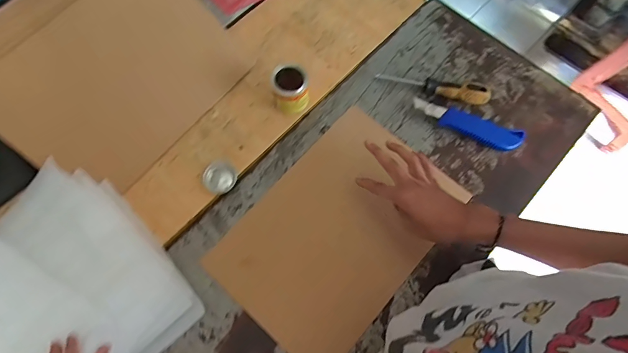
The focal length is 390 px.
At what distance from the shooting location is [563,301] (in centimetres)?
28.6

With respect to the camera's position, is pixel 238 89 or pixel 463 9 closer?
pixel 238 89

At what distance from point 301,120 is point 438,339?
1.271 ft

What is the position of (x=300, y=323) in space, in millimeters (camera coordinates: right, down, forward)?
(-21, 216, 573)

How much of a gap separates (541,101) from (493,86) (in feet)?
0.257

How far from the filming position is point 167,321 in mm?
507

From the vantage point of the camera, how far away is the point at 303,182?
593 millimetres

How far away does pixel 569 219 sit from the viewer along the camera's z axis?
1.717 metres

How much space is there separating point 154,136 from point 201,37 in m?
0.171

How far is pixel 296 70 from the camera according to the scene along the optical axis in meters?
0.587

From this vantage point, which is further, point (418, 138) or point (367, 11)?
point (367, 11)

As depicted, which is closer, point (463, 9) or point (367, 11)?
point (367, 11)

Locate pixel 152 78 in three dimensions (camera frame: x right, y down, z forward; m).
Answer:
(-0.248, -0.150, 0.597)

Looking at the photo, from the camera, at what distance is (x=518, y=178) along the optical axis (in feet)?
1.936

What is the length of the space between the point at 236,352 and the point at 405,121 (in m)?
0.422

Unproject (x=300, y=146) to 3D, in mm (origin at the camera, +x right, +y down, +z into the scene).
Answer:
(-21, -47, 614)

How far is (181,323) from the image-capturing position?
50.9 cm

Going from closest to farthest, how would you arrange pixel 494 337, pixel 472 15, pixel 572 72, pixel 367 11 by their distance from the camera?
pixel 494 337, pixel 367 11, pixel 572 72, pixel 472 15

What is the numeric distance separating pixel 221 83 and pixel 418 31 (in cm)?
35.4

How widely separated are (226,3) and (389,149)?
421mm

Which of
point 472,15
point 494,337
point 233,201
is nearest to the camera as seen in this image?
point 494,337

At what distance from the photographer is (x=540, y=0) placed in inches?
79.41

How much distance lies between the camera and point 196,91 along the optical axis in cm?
61.8
